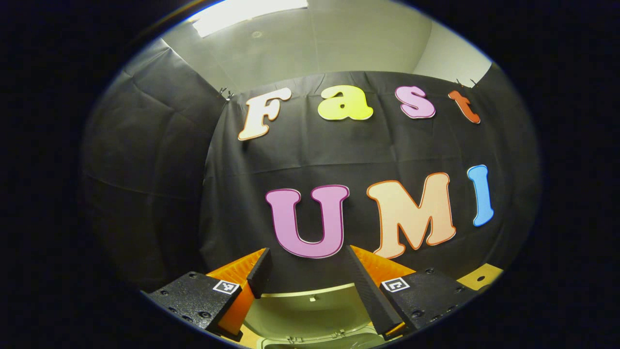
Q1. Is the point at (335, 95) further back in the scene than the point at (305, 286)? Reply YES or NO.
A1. YES

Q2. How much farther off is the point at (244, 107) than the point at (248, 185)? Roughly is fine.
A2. 0.14 m

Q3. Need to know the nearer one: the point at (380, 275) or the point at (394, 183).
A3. the point at (380, 275)

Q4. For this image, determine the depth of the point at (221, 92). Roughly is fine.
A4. 0.69 m

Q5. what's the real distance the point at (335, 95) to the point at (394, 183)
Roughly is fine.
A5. 0.49 m

